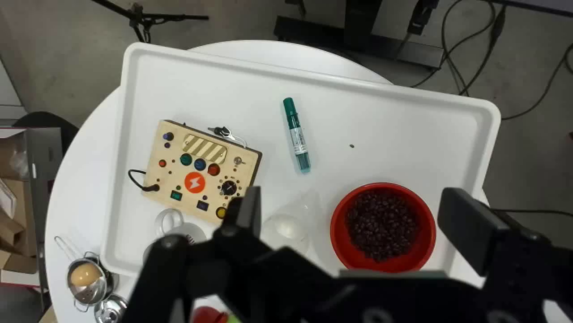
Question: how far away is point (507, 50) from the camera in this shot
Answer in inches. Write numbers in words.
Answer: forty-five inches

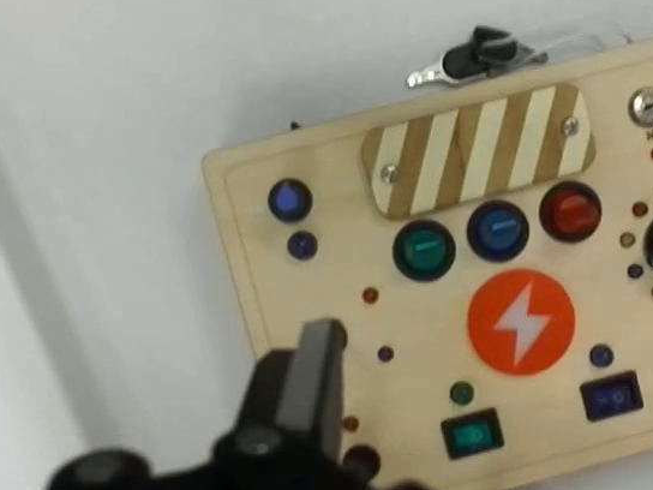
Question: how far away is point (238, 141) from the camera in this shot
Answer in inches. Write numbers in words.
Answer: fourteen inches

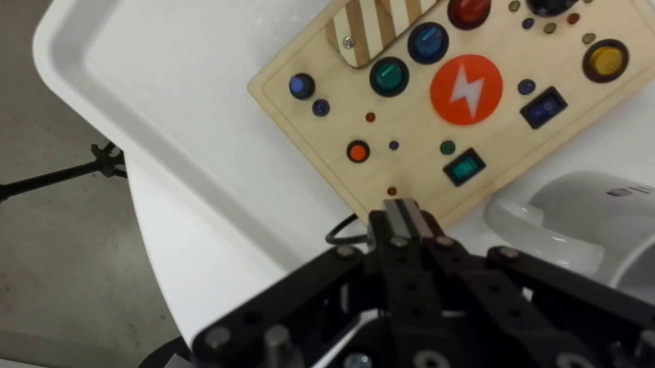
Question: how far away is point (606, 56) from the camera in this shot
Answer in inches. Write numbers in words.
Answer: eight inches

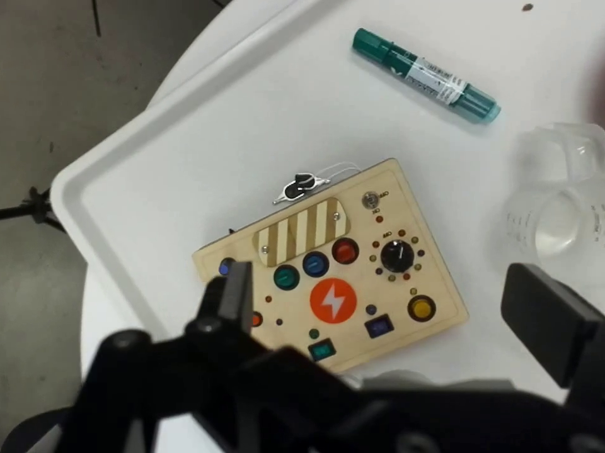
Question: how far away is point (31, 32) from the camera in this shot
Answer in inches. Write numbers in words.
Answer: forty-six inches

